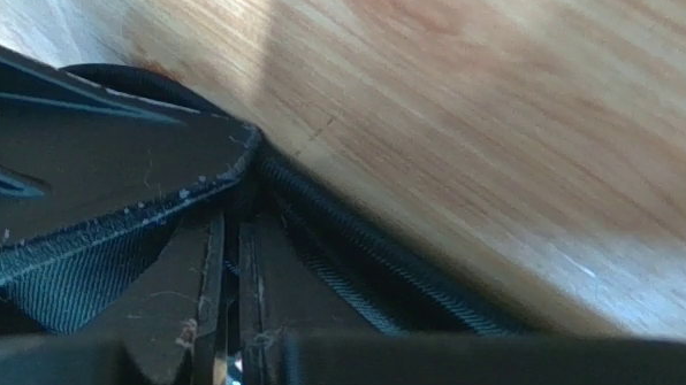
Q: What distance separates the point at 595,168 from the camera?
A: Around 8.3 cm
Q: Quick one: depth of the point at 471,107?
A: Around 8.8 cm
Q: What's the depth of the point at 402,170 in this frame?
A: Around 11.0 cm
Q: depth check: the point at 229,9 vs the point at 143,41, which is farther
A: The point at 143,41
